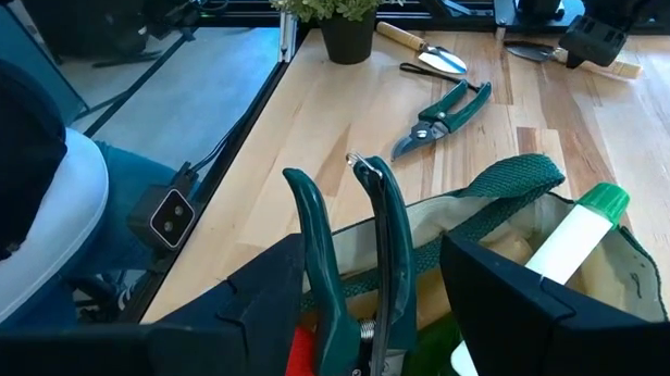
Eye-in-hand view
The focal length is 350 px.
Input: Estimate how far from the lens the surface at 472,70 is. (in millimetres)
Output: 478 millimetres
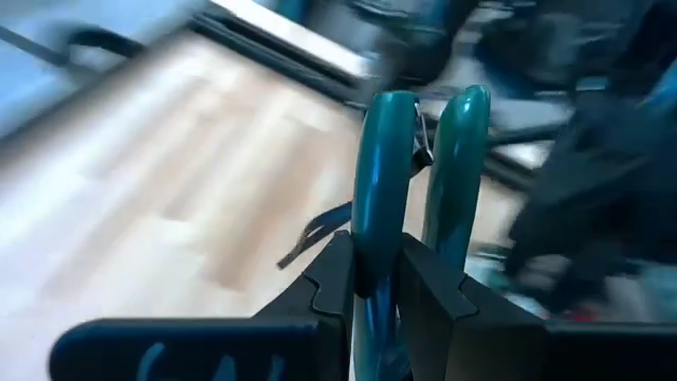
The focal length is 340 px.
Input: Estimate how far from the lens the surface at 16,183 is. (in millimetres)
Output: 341 millimetres
